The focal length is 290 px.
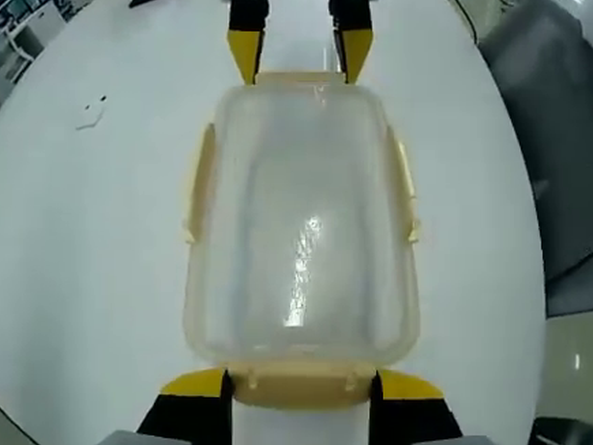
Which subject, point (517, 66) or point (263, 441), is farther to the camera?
point (517, 66)

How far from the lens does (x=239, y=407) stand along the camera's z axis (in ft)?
0.649

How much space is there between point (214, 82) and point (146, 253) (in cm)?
22.5

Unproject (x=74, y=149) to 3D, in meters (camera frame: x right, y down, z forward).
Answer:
(-0.322, -0.110, 0.317)

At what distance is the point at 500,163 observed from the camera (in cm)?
26.5

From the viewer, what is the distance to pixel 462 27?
1.226 feet

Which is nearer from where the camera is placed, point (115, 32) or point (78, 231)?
point (78, 231)

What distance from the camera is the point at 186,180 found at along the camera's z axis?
0.276 meters

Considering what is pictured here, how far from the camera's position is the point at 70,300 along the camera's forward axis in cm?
23.8

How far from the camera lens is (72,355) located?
21.6cm

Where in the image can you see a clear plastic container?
(304, 242)

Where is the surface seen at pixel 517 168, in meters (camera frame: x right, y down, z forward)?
(0.258, -0.067, 0.262)

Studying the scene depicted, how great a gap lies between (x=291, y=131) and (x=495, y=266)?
0.221 m

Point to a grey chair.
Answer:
(580, 146)

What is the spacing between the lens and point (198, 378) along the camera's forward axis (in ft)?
0.296

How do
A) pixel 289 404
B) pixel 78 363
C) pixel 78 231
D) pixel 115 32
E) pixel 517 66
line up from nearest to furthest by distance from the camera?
pixel 289 404 < pixel 78 363 < pixel 78 231 < pixel 517 66 < pixel 115 32

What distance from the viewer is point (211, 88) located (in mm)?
325

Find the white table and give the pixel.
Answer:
(60,255)

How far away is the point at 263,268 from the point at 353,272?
0.062 metres

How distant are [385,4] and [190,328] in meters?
0.571
